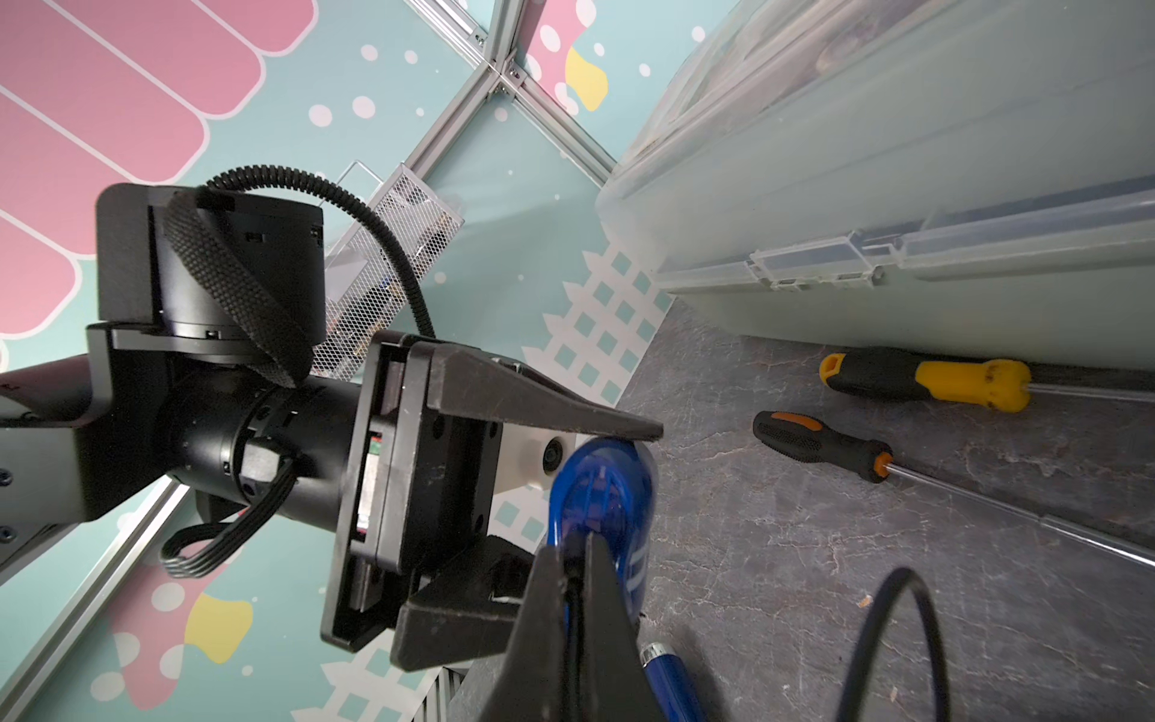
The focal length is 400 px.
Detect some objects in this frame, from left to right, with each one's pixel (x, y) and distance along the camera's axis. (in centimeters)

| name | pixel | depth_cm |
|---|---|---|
| blue cylindrical object | [669, 678] | 26.8 |
| yellow black screwdriver | [801, 438] | 28.8 |
| yellow black screwdriver | [882, 373] | 26.8 |
| clear plastic storage box | [973, 177] | 16.0 |

